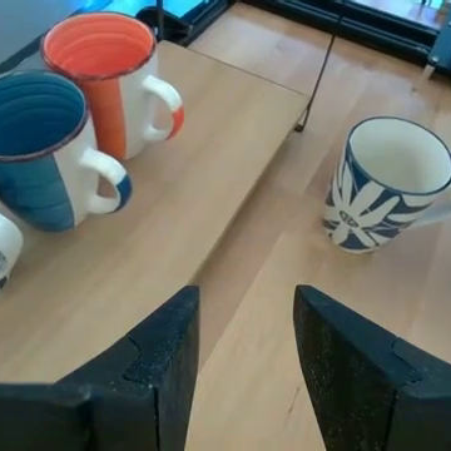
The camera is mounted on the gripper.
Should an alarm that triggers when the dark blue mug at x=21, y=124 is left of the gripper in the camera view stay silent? No.
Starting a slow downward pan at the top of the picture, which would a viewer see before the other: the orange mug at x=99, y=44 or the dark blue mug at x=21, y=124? The orange mug.
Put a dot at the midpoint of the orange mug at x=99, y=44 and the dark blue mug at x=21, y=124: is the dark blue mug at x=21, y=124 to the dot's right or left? Left.
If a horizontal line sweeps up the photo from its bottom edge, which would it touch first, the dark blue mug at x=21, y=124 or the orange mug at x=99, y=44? The dark blue mug.
